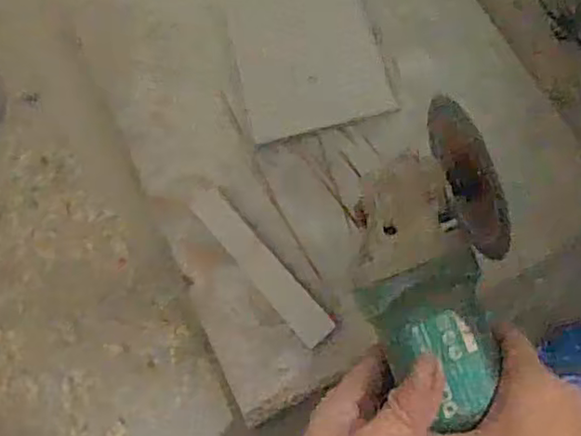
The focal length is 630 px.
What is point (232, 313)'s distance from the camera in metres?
0.493

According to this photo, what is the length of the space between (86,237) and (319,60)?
251mm

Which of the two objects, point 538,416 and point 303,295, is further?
point 303,295

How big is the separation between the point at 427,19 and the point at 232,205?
23.4 centimetres

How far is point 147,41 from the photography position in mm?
574

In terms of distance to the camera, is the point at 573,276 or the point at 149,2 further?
the point at 149,2

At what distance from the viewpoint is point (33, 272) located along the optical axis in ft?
1.810

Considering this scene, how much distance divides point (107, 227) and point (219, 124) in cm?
13.0

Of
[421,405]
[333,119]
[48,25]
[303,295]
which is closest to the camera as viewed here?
[421,405]

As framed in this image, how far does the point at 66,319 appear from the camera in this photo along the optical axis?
537 mm

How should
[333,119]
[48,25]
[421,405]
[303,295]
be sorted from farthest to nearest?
1. [48,25]
2. [333,119]
3. [303,295]
4. [421,405]

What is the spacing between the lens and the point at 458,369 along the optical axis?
348mm

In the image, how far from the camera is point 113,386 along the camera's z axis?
1.701ft

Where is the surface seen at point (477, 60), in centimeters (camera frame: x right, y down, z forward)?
(15.9, -13.4, 53.0)

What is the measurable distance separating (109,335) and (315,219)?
0.633 ft

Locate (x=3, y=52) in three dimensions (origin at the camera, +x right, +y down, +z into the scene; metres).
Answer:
(-0.269, -0.155, 0.604)

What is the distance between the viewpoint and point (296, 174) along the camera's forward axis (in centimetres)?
52.3

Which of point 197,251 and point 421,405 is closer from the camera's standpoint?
point 421,405

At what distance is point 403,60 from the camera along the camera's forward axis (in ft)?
1.775

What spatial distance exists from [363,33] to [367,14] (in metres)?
0.018

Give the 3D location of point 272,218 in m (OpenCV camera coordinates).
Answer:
(-0.014, 0.001, 0.512)

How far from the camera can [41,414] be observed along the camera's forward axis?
52.1 centimetres

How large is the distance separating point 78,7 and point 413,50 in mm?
319
